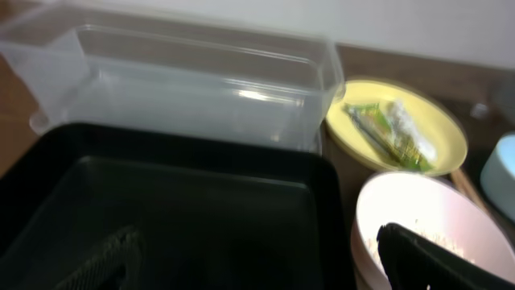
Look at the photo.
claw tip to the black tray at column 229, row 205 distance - 16 centimeters
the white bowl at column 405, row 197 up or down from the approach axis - down
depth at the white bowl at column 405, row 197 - 26 centimeters
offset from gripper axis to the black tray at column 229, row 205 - 3 centimeters to the left / 9 centimeters down
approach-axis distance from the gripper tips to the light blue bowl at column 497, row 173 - 16 centimeters
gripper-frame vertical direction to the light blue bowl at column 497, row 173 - down
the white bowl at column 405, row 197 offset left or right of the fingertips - 14 centimeters to the right
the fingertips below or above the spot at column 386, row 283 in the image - above
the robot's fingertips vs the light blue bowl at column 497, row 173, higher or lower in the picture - lower
